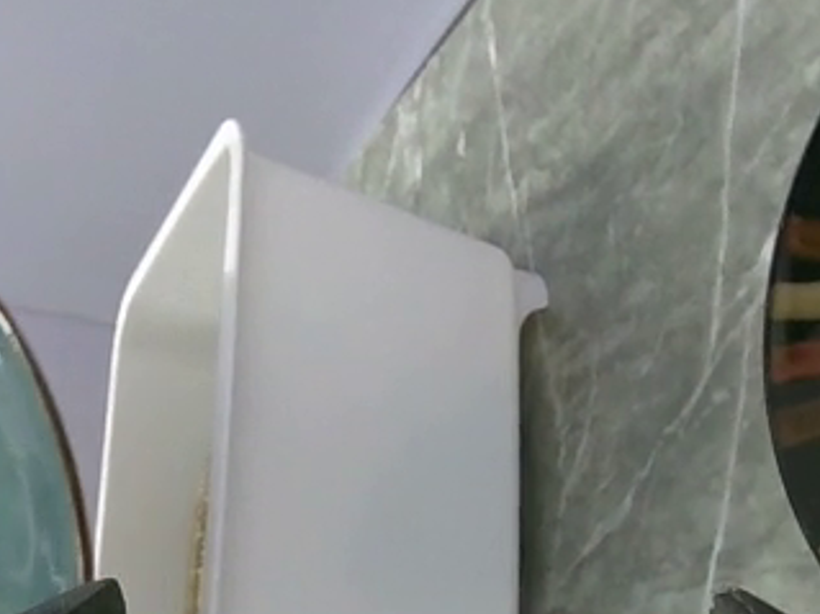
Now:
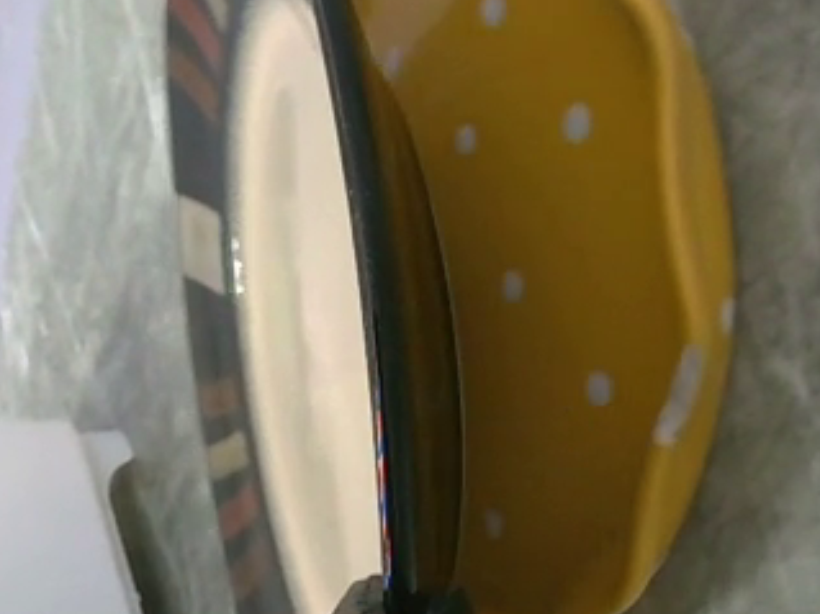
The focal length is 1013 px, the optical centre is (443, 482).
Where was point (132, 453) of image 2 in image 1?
[549, 301]
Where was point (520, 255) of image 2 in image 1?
out of view
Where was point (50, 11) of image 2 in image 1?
out of view
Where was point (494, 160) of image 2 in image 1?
out of view
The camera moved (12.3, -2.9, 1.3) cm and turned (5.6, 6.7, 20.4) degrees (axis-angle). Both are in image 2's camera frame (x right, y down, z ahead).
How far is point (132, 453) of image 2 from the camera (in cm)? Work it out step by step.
Match in image 1: (549, 301)
Lens distortion: small
Corrected for the turn = (549, 301) rotated by (-5.6, -6.7, -20.4) degrees = (381, 396)
Shift in x = 381 - 132 = 249 px
Pixels from centre = 381 - 443 = -62 px
Depth = (focal length * move right - pixels from centre * move ahead) / shift = (1013 * 12.3 - (-62) * 1.3) / 249 = (12459.9 - (-80.6)) / 249 = 12540.5 / 249 = 50.4 cm
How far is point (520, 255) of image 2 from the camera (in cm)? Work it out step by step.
Match in image 1: out of view, so can't triangulate
Estimated depth: about 22.0 cm
